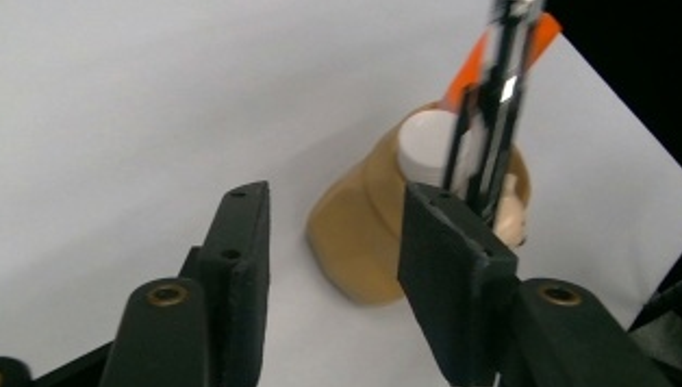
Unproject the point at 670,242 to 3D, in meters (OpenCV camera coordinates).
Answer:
(0.264, 0.040, 0.397)

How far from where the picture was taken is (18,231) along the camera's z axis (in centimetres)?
18.7

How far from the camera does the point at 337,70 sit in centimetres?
31.2

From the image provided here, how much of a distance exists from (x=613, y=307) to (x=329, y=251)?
0.225 metres

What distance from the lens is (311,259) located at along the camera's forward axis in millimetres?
243

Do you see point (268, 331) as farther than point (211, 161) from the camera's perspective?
No

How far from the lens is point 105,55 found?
24.1 centimetres

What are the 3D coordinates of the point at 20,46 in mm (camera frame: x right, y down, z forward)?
(-157, -72, 222)

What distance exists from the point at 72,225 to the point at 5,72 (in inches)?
3.29

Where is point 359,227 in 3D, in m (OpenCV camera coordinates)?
(0.008, 0.015, 0.209)

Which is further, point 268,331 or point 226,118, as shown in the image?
point 226,118

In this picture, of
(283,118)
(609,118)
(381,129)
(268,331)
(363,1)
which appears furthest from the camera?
(609,118)

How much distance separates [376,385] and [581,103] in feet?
1.066

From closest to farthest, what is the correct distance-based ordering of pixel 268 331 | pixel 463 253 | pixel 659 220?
pixel 463 253, pixel 268 331, pixel 659 220

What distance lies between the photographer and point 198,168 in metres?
0.237

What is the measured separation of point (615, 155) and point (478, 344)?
1.324 ft

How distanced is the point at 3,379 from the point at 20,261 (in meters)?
0.160

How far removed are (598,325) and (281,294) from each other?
6.91 inches

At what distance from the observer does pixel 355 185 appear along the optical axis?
8.24 inches

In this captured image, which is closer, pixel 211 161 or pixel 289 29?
pixel 211 161

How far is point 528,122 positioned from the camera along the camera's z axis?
381 millimetres

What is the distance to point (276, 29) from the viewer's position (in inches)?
11.96

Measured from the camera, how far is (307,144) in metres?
0.275
